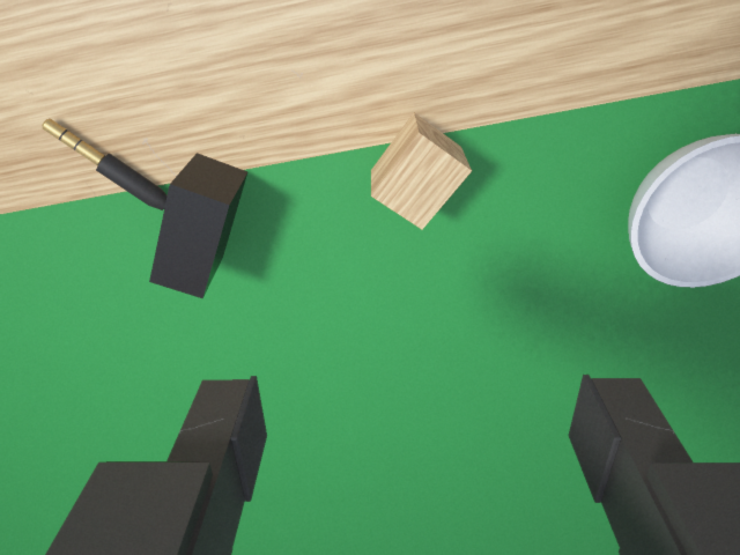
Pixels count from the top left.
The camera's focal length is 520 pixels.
In the image seen by the wrist camera, must the arm shift upward or downward to aim at the block at 419,171?
a: down
b: up

b

Are the gripper fingertips closer than 3 inches to the block at 197,224?
a: Yes
b: No

b

Is the spot at 702,398 beyond where the jaws end up after a 17 inches advance along their pointing direction?
a: No
b: Yes

a

If you want to line up with the plug, is it a left or a right move?
a: right
b: left

b

How far left or right should I steer the arm to line up with the bowl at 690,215?
a: left 6.2 inches
b: right 6.2 inches

b

Identify the one nearer the gripper fingertips: the spot at 345,371 or the spot at 235,170.
a: the spot at 345,371
b: the spot at 235,170

b

